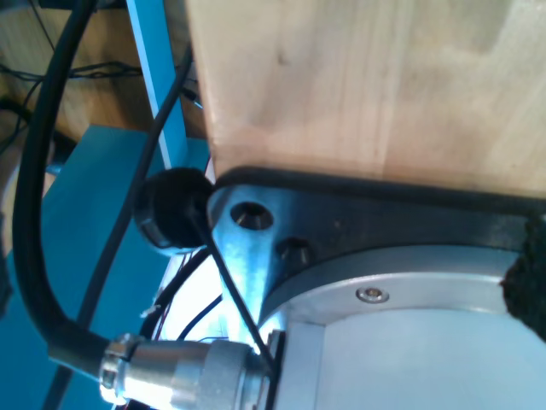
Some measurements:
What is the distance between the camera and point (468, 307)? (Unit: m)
0.131 m

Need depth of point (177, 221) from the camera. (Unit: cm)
15.1 cm

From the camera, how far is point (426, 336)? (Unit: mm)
128 mm

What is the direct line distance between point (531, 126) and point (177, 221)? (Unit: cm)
9.4 cm

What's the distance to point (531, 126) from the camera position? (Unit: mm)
111 mm

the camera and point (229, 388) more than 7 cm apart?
yep

